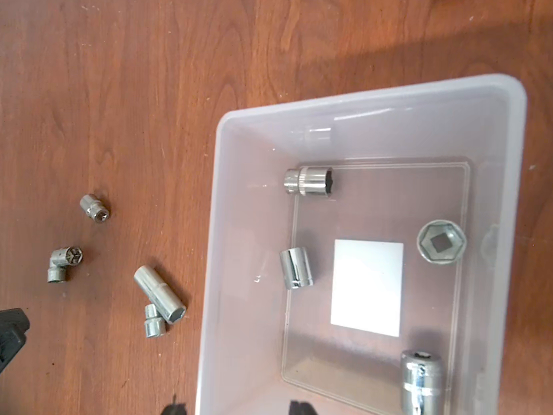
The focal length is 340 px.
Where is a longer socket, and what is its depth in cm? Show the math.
Location: (171, 308)
Edge pixels: (138, 269), (179, 319)
Size in the image = sqrt((179 - 138)**2 + (319 - 269)**2) = 65 px
Actual size ~ 5.0 cm
Depth = focal length * actual size / size in the image = 340 * 5.0 / 65 = 26.2 cm
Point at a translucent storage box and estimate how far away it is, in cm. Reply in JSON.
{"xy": [421, 148], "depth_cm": 15.7}
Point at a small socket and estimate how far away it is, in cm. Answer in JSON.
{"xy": [91, 204], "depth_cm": 30.9}
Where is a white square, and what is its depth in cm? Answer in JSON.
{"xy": [367, 262], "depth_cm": 18.2}
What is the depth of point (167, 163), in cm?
27.4
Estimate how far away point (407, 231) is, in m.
0.172
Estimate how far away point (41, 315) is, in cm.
37.7
